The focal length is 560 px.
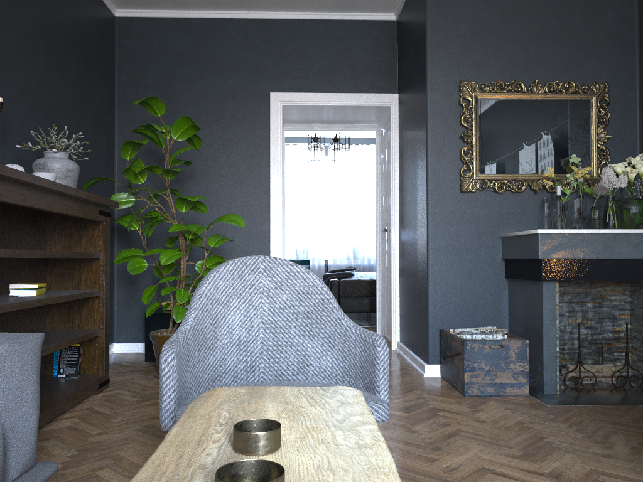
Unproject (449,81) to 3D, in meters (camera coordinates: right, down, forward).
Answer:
(0.88, -1.16, 3.85)

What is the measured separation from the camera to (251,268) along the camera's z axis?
183 cm

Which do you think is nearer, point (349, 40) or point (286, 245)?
point (349, 40)

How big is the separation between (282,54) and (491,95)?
6.58ft

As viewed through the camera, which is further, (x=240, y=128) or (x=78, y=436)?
(x=240, y=128)

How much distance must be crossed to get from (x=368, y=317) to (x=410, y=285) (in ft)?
8.77

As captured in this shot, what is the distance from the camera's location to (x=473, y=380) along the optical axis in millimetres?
3226

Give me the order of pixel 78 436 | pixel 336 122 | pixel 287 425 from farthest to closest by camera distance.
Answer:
pixel 336 122 > pixel 78 436 > pixel 287 425

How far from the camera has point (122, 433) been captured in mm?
2554

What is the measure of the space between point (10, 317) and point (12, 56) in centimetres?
147

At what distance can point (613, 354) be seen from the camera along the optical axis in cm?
382

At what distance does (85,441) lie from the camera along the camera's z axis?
8.03 ft

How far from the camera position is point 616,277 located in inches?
129

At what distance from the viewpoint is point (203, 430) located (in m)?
0.81

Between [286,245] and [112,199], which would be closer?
[112,199]

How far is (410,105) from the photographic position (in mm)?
4389

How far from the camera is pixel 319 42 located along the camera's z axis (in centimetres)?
497

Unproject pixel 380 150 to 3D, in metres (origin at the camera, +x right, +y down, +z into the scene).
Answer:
(0.62, -1.05, 5.89)

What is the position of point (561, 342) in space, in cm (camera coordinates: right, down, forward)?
(164, 64, 380)

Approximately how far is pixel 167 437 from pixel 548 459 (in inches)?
75.0

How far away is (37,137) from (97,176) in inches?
40.6

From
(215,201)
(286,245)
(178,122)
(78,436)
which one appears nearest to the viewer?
(78,436)

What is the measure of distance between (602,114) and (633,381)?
71.0 inches
